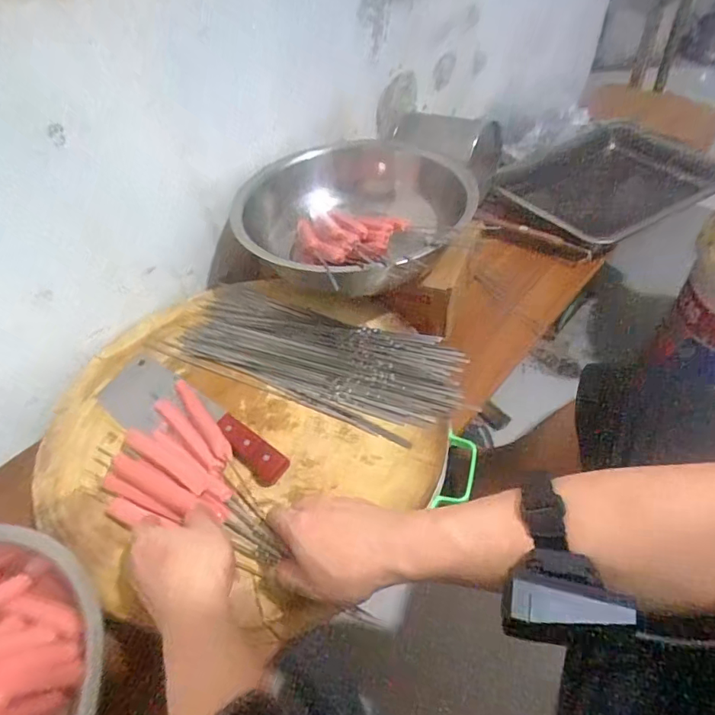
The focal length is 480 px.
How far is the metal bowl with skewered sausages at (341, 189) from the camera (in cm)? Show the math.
Opposite edges: (228, 215), (474, 215)
Real size: about 35.0 cm
Size in the image = 474 - 228 = 246 px
Distance = focal length * real size / size in the image = 480 * 35.0 / 246 = 68.3 cm
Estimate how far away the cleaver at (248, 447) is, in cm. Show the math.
Opposite edges: (117, 375), (269, 487)
Real size: about 21.1 cm
Size in the image = sqrt((269 - 117)^2 + (487 - 375)^2) = 189 px
Distance = focal length * real size / size in the image = 480 * 21.1 / 189 = 53.6 cm
